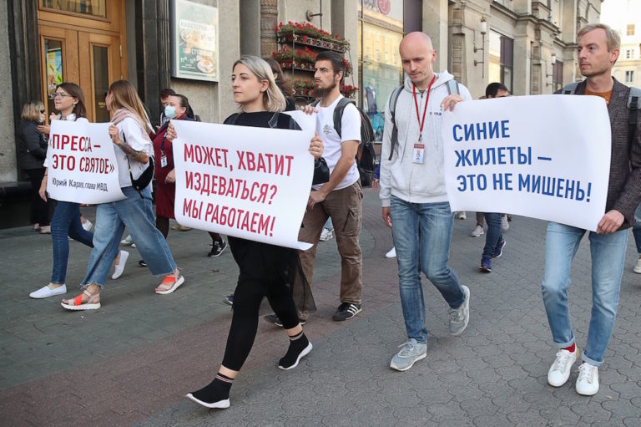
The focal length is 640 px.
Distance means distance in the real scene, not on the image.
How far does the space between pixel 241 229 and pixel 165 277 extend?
9.09ft

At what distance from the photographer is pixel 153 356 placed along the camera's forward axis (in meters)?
4.42

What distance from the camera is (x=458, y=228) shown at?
400 inches

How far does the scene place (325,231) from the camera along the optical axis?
9.02 metres

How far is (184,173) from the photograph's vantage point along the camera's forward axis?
162 inches

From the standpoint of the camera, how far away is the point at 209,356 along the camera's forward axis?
439 centimetres

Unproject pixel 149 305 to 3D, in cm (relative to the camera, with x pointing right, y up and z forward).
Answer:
(-153, -82, 571)

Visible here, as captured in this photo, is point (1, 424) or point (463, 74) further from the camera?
point (463, 74)

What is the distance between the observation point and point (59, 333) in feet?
16.2

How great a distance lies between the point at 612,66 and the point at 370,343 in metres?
2.40

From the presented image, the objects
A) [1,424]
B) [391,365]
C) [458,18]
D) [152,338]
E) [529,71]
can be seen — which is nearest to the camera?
[1,424]

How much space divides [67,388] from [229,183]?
159 centimetres

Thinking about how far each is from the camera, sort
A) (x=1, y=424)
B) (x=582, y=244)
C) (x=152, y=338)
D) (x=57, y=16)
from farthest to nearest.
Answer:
(x=57, y=16) > (x=582, y=244) > (x=152, y=338) > (x=1, y=424)

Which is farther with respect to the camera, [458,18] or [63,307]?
[458,18]

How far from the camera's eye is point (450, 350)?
14.5 feet

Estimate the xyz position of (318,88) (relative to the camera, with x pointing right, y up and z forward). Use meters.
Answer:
(-0.02, 0.98, 5.02)

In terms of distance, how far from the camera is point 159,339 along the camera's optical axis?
15.7ft

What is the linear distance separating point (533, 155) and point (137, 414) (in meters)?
2.68

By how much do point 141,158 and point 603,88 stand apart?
3.71m

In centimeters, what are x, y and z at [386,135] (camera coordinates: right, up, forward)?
(45, 53, 432)

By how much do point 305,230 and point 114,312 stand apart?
1.85 meters

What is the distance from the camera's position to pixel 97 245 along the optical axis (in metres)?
5.65

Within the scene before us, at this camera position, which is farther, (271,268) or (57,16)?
(57,16)
